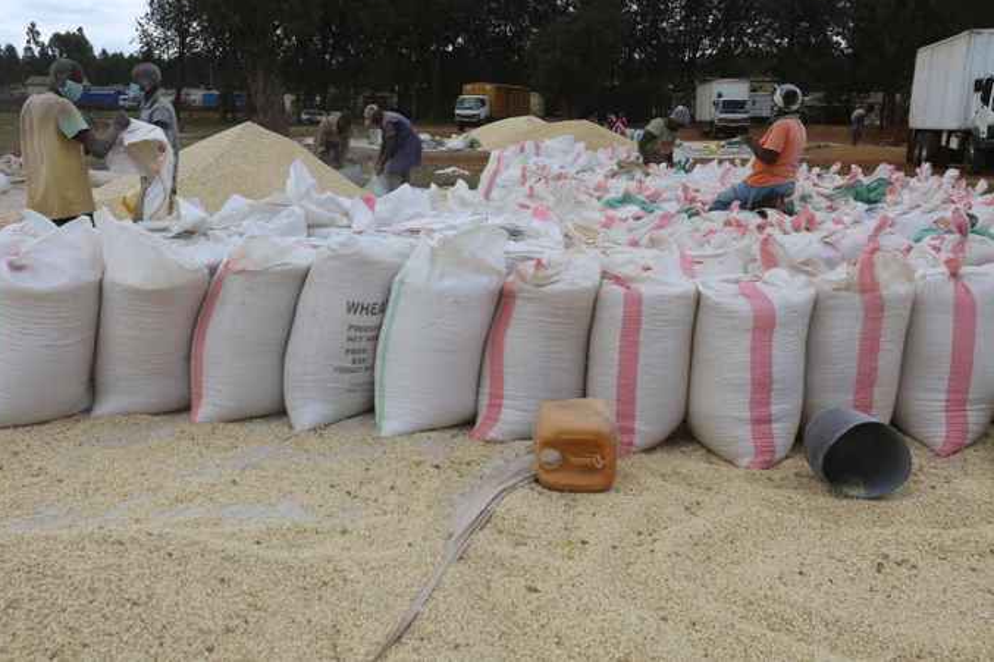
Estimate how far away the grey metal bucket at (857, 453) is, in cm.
253.1
